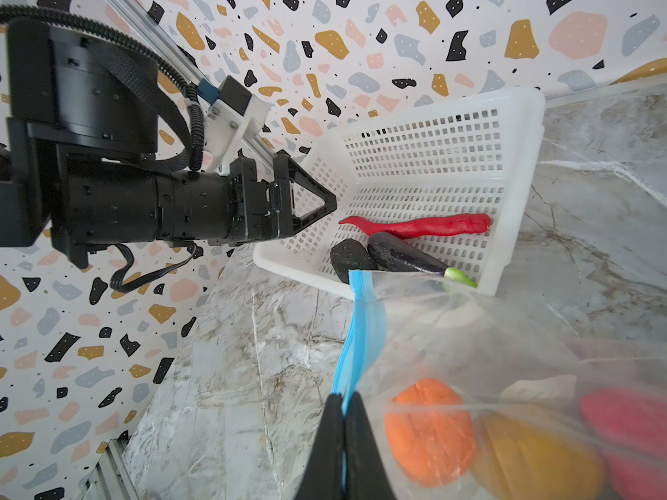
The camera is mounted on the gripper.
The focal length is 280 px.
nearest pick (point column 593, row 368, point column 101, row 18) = Point column 593, row 368
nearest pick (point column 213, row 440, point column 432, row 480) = Point column 432, row 480
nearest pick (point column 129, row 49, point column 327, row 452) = Point column 327, row 452
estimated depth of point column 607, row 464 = 7 inches
